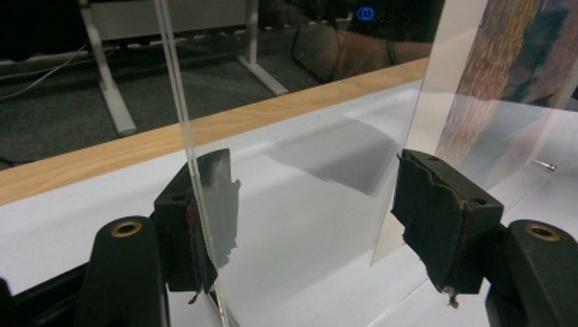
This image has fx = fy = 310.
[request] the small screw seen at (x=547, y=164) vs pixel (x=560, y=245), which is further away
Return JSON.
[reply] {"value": "small screw seen at (x=547, y=164)"}
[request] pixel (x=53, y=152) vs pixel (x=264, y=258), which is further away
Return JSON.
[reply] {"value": "pixel (x=53, y=152)"}
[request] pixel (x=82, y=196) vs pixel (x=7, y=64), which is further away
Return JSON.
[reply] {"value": "pixel (x=7, y=64)"}
